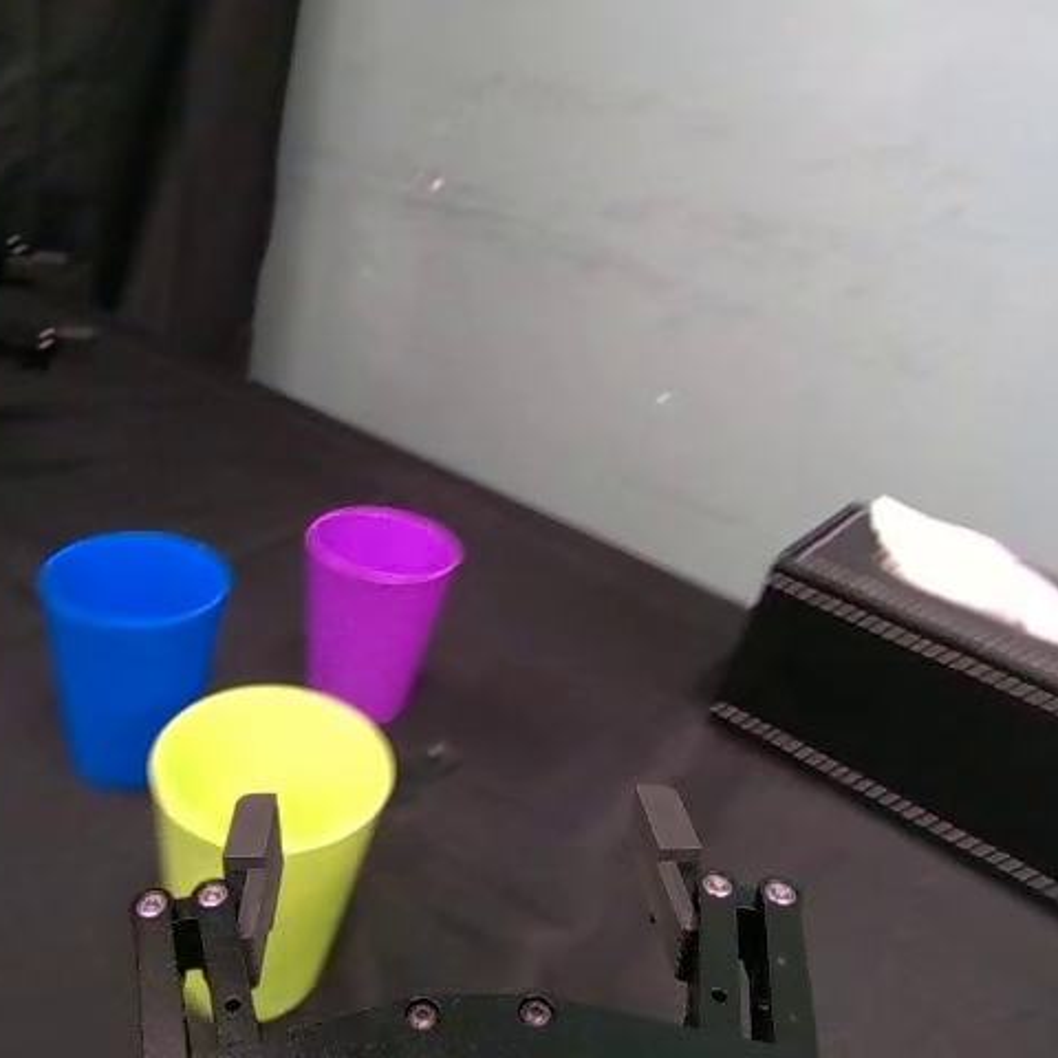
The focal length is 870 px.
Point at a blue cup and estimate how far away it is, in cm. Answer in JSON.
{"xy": [137, 651], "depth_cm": 28.5}
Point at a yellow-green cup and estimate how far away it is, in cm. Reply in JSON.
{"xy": [316, 770], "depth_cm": 26.6}
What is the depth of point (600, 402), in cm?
86.4
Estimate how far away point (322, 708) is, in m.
0.263
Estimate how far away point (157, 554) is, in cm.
33.4
